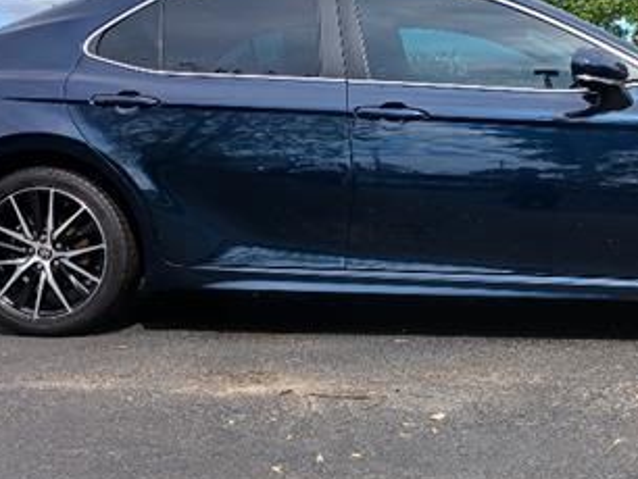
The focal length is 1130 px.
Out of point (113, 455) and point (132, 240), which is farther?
point (132, 240)

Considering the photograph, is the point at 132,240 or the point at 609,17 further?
the point at 609,17

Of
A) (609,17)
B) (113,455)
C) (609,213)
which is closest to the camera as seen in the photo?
(113,455)

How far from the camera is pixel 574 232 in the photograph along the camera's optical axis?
440cm

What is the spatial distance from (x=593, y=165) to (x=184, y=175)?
164cm

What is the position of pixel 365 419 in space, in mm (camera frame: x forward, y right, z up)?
(3809, 158, -602)

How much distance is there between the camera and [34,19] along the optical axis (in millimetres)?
5060

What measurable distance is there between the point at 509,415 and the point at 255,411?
87 cm

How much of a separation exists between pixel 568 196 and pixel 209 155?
4.74ft

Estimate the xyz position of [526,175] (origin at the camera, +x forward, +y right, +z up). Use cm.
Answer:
(437, 81, 25)

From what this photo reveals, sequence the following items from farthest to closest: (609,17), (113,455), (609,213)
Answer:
(609,17) > (609,213) > (113,455)

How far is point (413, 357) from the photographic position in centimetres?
453

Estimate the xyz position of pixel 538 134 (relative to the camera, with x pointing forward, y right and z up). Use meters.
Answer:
(4.37, 0.86, 0.41)

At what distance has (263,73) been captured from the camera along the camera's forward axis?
468 cm

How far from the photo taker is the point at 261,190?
4.61 metres

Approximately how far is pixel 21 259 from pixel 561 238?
2263mm

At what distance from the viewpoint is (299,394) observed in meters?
4.10

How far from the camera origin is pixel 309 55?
15.4 feet

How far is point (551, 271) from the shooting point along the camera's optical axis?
446 cm

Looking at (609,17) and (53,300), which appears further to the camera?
(609,17)

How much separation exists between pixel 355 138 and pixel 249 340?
3.31ft

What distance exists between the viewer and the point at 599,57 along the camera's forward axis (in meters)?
4.38

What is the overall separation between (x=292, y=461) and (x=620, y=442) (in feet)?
3.35
